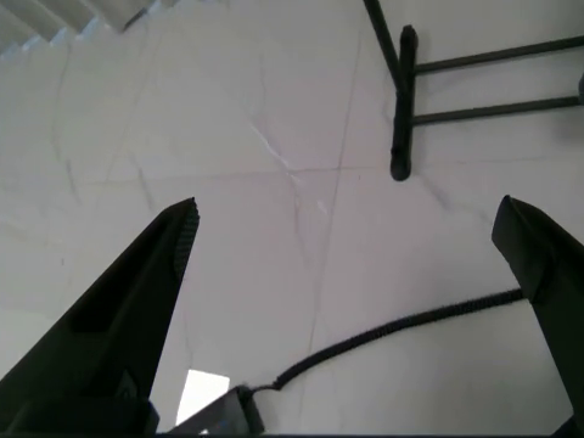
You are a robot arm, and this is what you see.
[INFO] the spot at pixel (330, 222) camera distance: 87.5 centimeters
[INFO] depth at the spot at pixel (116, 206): 121.4 centimeters
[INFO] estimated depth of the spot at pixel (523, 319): 64.1 centimeters
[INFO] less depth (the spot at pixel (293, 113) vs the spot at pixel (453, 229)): The spot at pixel (453, 229)
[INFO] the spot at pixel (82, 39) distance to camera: 172.7 centimeters
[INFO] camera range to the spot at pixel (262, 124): 107.9 centimeters
